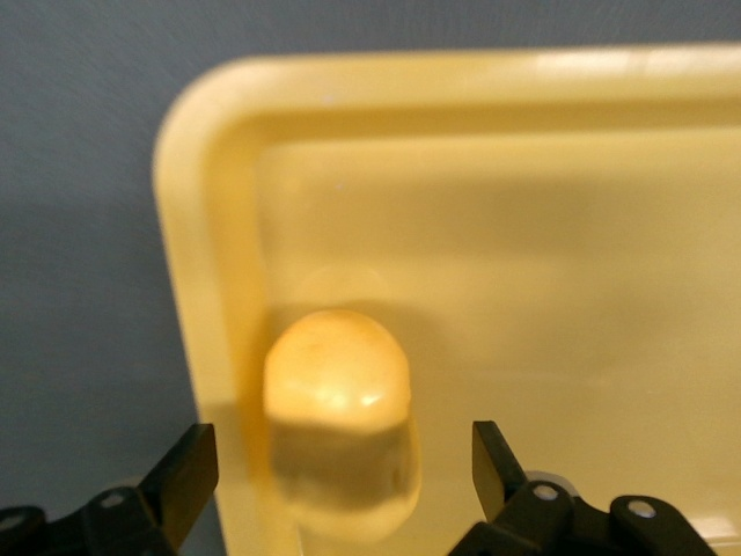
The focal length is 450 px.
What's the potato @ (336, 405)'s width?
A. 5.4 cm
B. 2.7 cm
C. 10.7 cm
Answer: A
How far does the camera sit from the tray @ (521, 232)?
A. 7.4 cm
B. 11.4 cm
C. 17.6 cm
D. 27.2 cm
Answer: C
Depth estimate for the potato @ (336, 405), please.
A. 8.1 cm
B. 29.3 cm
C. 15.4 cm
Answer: C
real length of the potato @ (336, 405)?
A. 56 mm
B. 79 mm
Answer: B
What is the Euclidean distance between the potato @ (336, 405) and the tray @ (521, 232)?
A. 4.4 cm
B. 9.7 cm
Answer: B
